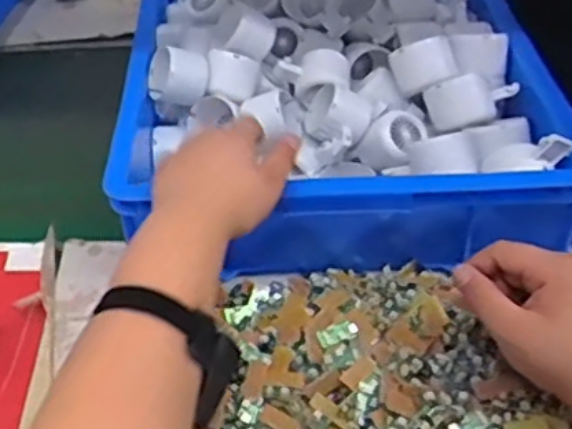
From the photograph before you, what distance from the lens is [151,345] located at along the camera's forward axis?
486 mm

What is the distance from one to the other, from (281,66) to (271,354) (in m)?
0.340

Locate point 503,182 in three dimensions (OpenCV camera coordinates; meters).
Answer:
(0.174, -0.028, 0.691)

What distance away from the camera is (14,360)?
68.6cm

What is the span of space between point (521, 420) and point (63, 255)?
1.447 feet

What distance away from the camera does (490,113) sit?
805mm

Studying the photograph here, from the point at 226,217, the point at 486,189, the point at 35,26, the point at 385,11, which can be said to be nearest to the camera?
the point at 226,217

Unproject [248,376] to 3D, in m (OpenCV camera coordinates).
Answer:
(-0.032, 0.128, 0.644)

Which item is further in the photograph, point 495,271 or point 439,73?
point 439,73

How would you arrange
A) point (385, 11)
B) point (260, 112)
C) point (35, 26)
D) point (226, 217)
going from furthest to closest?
1. point (35, 26)
2. point (385, 11)
3. point (260, 112)
4. point (226, 217)

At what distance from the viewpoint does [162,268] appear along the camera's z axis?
20.71 inches

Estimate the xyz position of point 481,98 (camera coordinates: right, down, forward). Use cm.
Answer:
(18.3, -11.2, 79.6)

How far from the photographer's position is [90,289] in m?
0.762

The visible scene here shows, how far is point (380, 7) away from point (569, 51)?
26.4 cm

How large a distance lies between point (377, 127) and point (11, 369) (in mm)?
421

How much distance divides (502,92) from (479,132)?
61 millimetres

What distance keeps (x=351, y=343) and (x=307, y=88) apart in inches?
12.09

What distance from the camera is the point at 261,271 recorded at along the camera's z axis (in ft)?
2.516

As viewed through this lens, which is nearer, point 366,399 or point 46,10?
point 366,399

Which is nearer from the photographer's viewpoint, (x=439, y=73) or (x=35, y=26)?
(x=439, y=73)

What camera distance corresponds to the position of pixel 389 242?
2.518ft

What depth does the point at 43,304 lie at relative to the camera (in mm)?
726

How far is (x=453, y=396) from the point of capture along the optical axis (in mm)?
635
